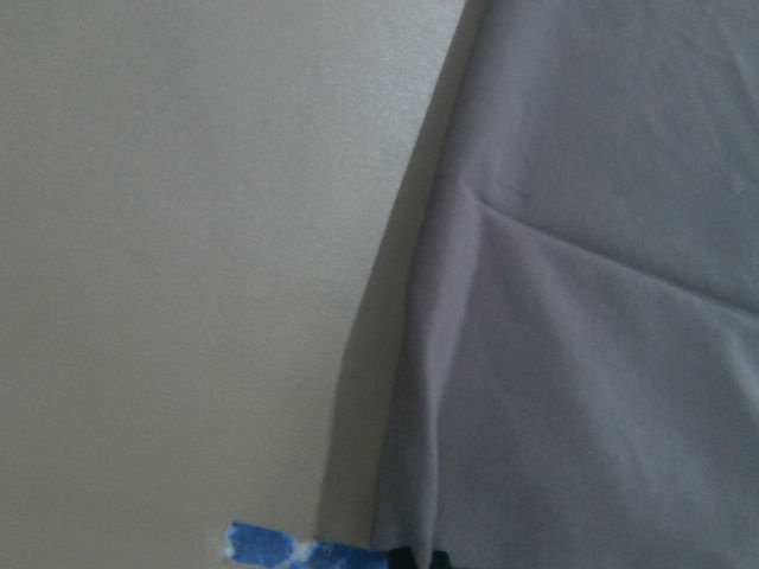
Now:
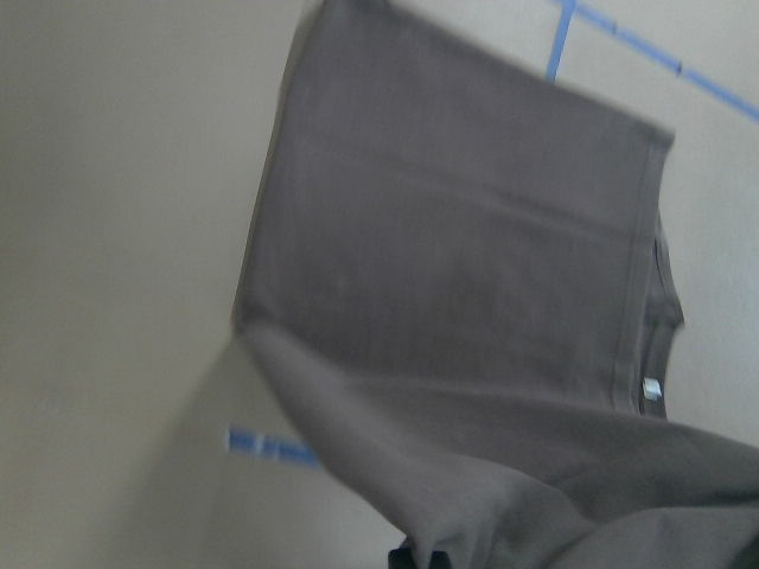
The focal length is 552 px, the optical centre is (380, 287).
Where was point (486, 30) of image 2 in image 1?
out of view
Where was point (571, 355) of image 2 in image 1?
out of view
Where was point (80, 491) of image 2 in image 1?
out of view
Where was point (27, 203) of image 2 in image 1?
out of view
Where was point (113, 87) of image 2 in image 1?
out of view
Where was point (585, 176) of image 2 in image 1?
out of view
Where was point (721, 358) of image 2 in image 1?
out of view
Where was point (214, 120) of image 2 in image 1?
out of view
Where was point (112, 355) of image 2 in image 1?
out of view
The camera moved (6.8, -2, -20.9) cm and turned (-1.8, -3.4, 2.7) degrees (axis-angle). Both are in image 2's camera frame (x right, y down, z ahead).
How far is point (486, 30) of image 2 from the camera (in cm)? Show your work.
Match in image 1: out of view, so can't triangulate
Depth by eye ≈ 43.4 cm
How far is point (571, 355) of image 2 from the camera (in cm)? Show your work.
Match in image 1: out of view, so can't triangulate
Depth by eye ≈ 45.2 cm
